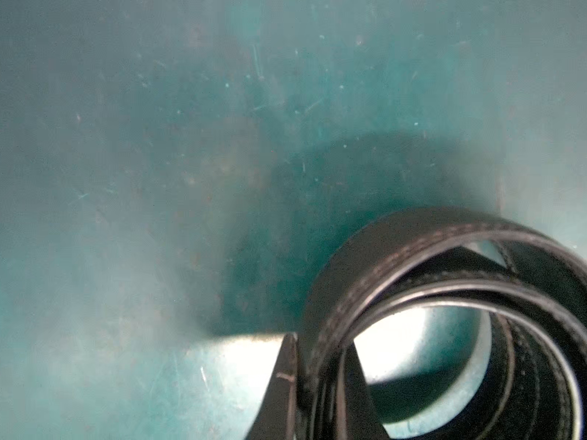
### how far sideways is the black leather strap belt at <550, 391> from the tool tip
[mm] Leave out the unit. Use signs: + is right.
+97

